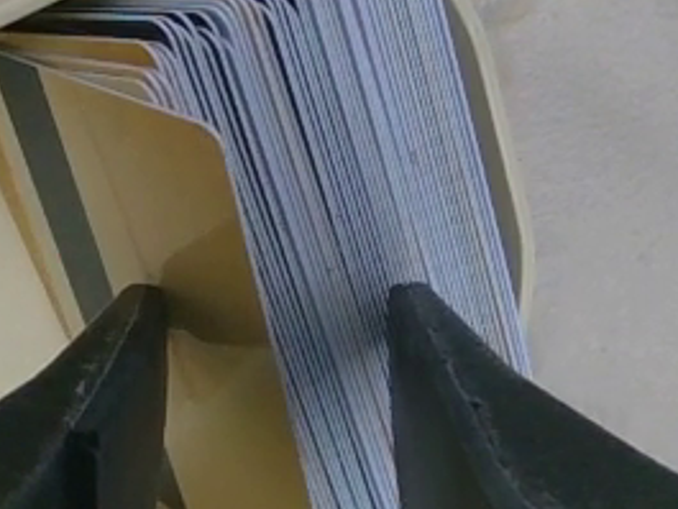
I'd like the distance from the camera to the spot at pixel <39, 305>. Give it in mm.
187mm

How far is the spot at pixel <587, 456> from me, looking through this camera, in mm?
89mm

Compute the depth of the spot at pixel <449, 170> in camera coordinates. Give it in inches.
5.8in

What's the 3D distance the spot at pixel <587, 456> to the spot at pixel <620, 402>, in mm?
195mm

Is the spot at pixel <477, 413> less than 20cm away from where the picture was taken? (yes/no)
yes

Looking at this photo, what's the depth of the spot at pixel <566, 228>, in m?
0.250m

